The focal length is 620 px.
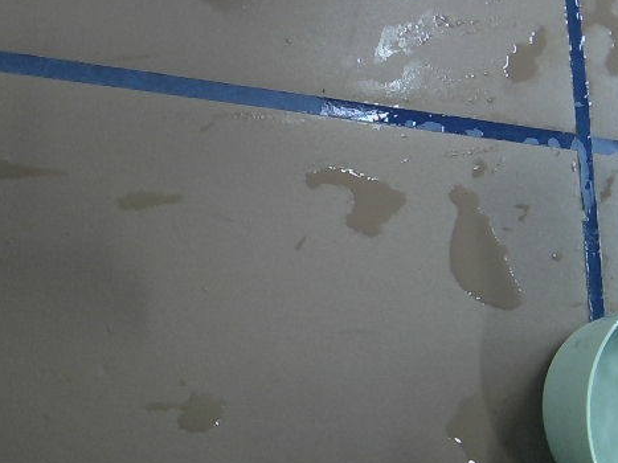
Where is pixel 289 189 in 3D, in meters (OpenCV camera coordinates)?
(-0.010, -0.020, 0.299)

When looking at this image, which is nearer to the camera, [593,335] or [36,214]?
[36,214]

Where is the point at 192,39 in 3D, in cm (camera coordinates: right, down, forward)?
(-5.7, -9.4, 29.5)

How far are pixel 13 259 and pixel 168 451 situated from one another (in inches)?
4.13

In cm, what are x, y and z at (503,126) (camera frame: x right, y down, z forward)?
(10.7, -5.8, 34.7)

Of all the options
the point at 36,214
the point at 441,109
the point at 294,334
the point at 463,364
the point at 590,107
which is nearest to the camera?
the point at 36,214

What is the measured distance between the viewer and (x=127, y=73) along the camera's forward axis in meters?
0.282

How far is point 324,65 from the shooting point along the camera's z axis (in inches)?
12.47

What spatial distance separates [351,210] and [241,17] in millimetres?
112

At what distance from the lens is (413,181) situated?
1.058 feet

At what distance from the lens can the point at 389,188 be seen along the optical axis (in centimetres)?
31.7

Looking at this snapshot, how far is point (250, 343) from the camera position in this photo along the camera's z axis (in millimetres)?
281

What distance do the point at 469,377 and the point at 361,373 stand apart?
58 millimetres

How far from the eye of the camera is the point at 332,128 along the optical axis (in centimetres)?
31.2

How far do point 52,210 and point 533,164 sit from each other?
0.253 m

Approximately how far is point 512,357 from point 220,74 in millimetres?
206

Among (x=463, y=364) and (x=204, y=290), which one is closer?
(x=204, y=290)

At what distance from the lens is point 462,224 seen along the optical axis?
12.91 inches

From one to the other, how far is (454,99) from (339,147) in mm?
75

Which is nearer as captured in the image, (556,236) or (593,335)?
(593,335)

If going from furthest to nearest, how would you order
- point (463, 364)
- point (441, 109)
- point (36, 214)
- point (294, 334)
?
point (441, 109) → point (463, 364) → point (294, 334) → point (36, 214)

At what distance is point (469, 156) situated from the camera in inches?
13.23

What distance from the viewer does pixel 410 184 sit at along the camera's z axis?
32.2 centimetres
